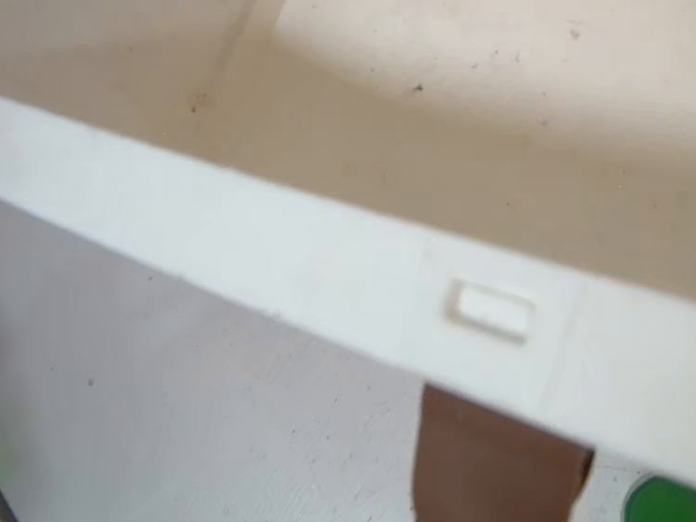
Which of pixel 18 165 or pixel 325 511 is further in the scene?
pixel 325 511

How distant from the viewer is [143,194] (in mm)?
97

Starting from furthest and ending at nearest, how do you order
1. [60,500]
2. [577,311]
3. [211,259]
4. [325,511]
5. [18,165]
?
[60,500]
[325,511]
[18,165]
[211,259]
[577,311]

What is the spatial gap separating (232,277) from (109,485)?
0.33 metres

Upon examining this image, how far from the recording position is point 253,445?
1.125ft

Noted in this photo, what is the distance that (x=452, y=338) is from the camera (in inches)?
2.72

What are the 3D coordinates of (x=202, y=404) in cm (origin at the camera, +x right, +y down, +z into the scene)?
(-7.0, 6.7, 36.6)

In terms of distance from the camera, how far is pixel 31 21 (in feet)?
0.44

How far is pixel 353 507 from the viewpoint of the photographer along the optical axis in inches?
12.06

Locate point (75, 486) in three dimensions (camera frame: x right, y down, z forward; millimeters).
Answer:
(-137, 109, 394)

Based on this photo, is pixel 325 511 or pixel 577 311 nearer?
pixel 577 311

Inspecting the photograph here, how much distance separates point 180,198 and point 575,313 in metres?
0.06

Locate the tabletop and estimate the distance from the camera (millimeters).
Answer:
(206,448), 357 millimeters

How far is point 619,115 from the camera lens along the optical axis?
0.11m

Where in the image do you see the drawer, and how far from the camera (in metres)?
(693, 61), 0.103 metres

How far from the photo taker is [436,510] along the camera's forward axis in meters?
0.08

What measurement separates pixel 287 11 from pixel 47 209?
0.08 meters

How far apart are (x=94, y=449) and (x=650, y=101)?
363mm

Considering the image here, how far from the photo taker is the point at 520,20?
12.3 cm
